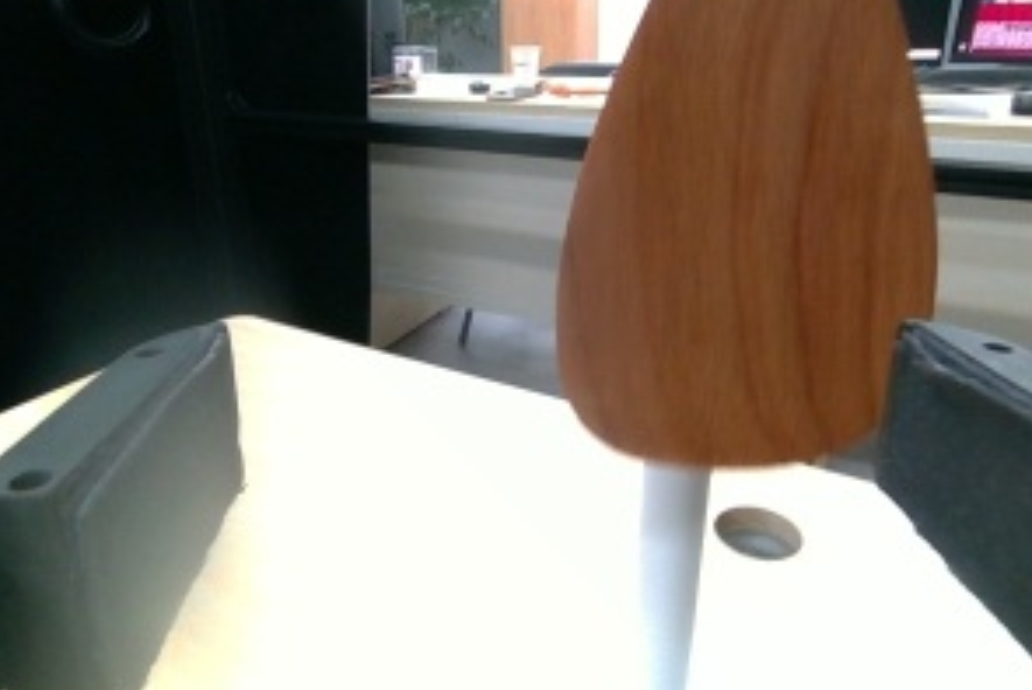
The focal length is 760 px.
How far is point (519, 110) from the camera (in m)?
1.64
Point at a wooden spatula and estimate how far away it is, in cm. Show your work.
Location: (750, 250)
Edges: (582, 178), (932, 178)
Span in the image = 932 - 582 = 350 px
Real span ≈ 6.8 cm
Distance = focal length · real span / span in the image = 760 · 6.8 / 350 = 14.8 cm
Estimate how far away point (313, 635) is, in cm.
38.6
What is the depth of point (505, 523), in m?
0.47
